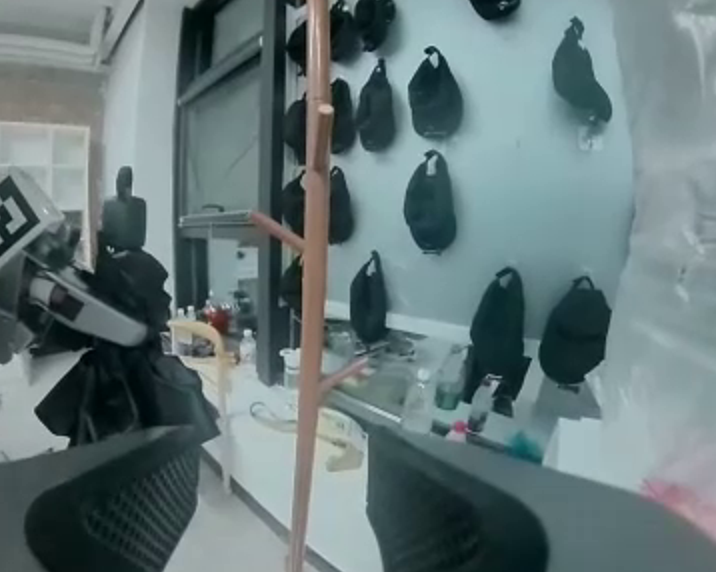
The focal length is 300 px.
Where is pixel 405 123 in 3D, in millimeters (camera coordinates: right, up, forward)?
(161, 498, 885)

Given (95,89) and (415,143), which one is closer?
(415,143)

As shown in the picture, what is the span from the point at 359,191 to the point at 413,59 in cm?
46.0

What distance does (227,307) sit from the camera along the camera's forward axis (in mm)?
1712

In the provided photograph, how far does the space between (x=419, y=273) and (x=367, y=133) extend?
461 mm

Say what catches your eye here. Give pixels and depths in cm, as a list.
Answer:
- stand (311,267): 40.1 cm

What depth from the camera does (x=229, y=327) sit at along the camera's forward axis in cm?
167.7

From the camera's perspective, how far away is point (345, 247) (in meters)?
1.068

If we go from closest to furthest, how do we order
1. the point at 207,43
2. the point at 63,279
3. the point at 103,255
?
the point at 63,279 → the point at 103,255 → the point at 207,43

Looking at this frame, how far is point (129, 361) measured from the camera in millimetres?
208

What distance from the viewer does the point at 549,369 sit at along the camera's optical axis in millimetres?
724

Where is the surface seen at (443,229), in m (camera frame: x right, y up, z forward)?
(0.232, 0.152, 0.826)

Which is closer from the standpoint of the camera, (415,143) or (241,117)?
(415,143)

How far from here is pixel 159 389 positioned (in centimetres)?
20.1

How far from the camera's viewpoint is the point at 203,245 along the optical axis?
1.779 metres

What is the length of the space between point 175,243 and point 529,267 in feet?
5.962

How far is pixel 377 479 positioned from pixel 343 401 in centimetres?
110.7

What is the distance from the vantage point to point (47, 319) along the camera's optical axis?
0.182 metres
